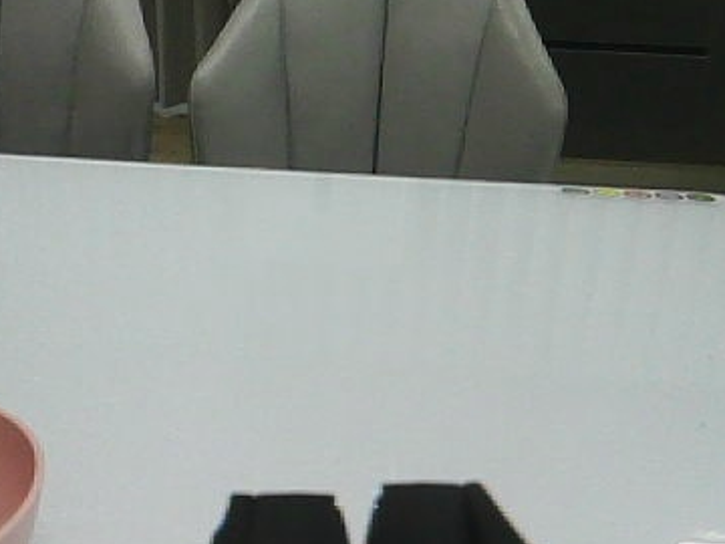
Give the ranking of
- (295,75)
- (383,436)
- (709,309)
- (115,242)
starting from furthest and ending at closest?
(295,75), (115,242), (709,309), (383,436)

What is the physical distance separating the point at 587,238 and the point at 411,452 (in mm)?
361

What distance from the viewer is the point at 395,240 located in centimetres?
77.3

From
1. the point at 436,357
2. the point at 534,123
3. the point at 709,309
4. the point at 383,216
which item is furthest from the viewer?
the point at 534,123

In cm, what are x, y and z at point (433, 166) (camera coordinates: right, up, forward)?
(9.6, 14.2, 133.9)

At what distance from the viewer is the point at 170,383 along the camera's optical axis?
53.8 cm

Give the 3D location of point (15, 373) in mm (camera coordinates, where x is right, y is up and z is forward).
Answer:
(-191, -56, 540)

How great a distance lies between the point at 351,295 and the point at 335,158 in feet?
2.327

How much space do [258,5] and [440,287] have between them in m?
0.730

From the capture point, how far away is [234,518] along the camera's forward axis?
111 mm

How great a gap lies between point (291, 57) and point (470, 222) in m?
0.588

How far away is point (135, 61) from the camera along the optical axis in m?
1.272

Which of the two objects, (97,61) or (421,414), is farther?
(97,61)

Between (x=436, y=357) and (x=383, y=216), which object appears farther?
(x=383, y=216)

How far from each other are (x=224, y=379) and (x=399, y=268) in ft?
0.679

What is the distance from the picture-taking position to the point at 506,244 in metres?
0.777

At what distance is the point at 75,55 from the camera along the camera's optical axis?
133.1cm

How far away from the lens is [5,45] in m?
1.369

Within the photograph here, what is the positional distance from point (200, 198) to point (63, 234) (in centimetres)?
13.6

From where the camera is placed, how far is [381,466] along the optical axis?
1.565 ft

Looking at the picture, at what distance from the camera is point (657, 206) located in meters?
0.885

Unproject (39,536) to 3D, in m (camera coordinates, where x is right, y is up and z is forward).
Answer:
(-0.135, -0.110, 0.410)
